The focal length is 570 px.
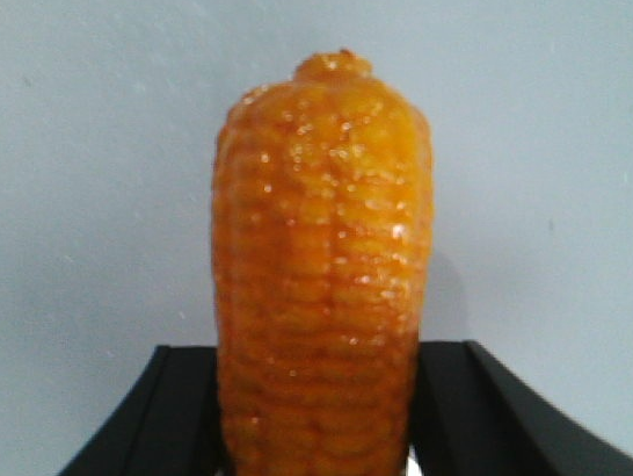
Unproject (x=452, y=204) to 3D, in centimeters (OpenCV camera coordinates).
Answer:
(4.0, -1.0, 16.9)

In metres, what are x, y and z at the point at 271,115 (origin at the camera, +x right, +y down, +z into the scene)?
(-0.007, -0.020, 0.091)

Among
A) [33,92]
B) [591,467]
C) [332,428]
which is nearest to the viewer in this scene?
[591,467]

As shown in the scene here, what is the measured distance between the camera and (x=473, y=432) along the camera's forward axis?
8.9 cm

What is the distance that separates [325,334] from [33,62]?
13.2 cm

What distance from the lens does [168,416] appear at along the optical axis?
91mm

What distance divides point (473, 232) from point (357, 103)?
89mm

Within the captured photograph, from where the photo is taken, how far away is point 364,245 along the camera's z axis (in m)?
0.091

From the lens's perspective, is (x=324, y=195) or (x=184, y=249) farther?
(x=184, y=249)

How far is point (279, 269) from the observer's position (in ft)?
0.300

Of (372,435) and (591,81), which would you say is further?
(591,81)

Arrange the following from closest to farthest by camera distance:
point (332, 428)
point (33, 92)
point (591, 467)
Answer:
point (591, 467), point (332, 428), point (33, 92)

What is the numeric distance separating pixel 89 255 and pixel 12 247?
23 mm

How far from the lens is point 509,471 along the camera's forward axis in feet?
0.268

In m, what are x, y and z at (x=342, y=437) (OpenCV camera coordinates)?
(0.004, 0.033, 0.095)

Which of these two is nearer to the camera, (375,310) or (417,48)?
(375,310)

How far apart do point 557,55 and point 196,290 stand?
0.127 m

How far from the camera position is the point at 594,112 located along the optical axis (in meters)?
0.170

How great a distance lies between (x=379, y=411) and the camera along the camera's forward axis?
97 millimetres

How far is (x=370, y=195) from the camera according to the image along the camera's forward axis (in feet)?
0.299

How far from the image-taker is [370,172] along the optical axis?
91 mm
